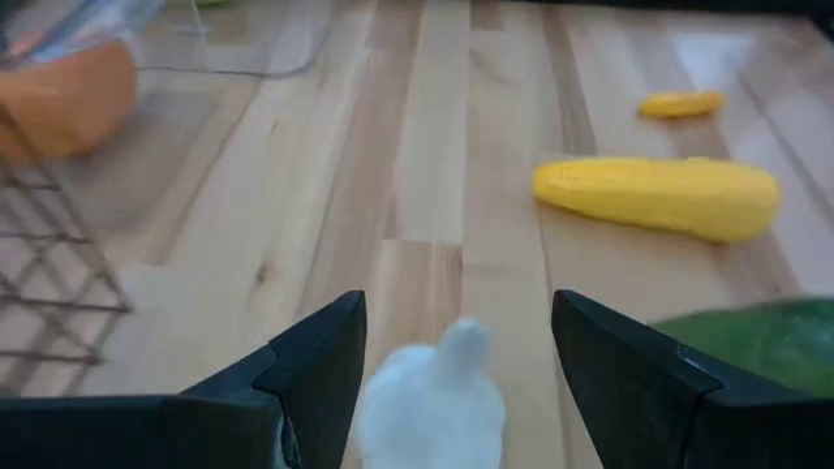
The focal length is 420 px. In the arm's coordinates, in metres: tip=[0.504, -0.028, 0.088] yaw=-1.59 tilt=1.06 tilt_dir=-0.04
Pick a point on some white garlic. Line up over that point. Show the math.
White garlic: at (433, 404)
Spot straight below the gripper: (452, 350)
Error right in the picture: about -0.005 m
Error up in the picture: about -0.008 m
Picture right, in the arm's axes = (cos(yaw), sin(yaw)) = (cos(-1.59), sin(-1.59)) = (-0.019, -1.000)
Picture up, in the arm's axes = (-sin(yaw), cos(yaw)) = (1.000, -0.019)
Move = error right * picture right + error up * picture up = -0.005 * (-0.019, -1.000) + (-0.008) * (1.000, -0.019) = (-0.008, 0.005) m
Goal = tip + move = (0.504, -0.028) + (-0.008, 0.005) = (0.496, -0.023) m
Length of the move = sqrt((-0.008)^2 + 0.005^2) = 0.009 m
Lined up already (within 0.02 m)? 0.009 < 0.02, so yes
